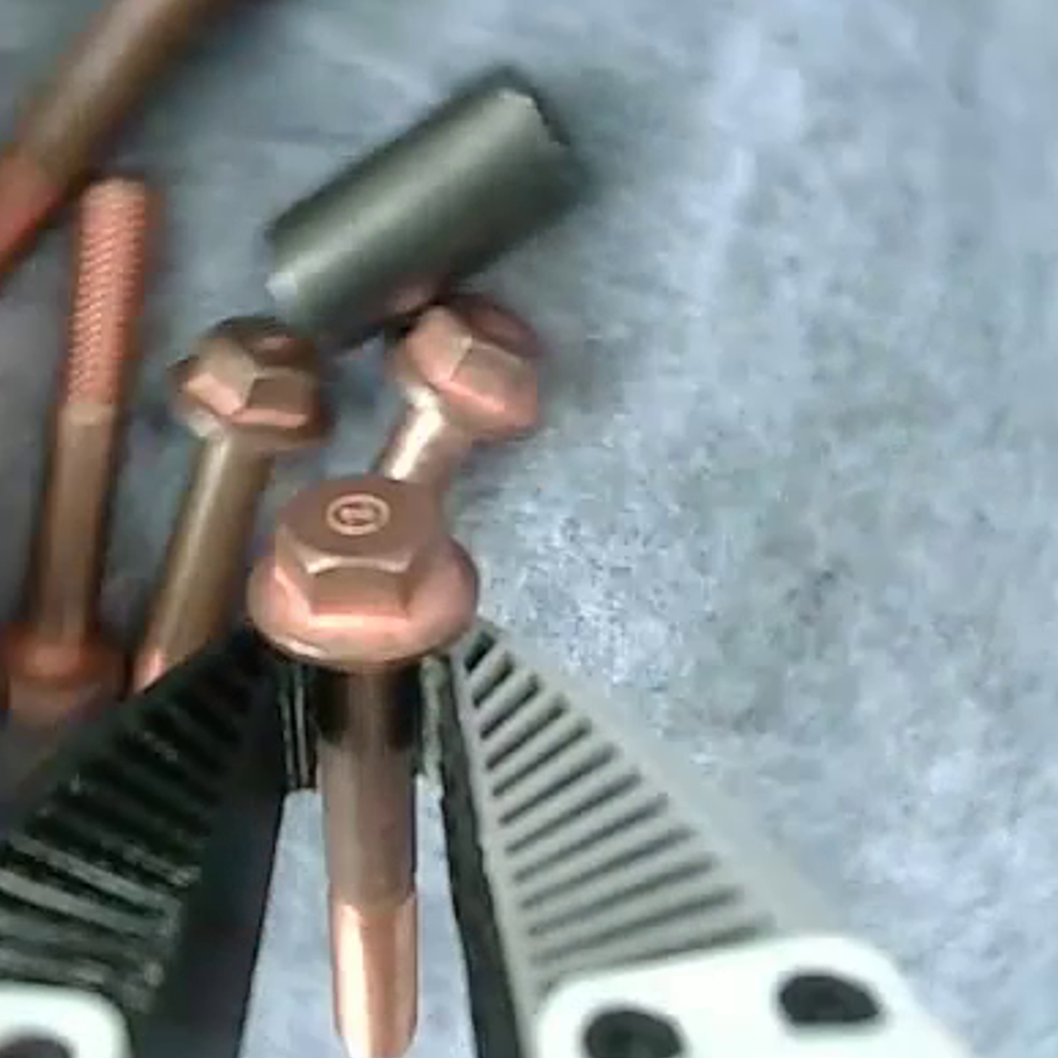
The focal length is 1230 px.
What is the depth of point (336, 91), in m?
0.146
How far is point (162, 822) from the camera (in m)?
0.097
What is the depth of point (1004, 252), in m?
0.140
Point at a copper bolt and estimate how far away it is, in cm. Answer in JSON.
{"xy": [53, 663], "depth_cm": 16.9}
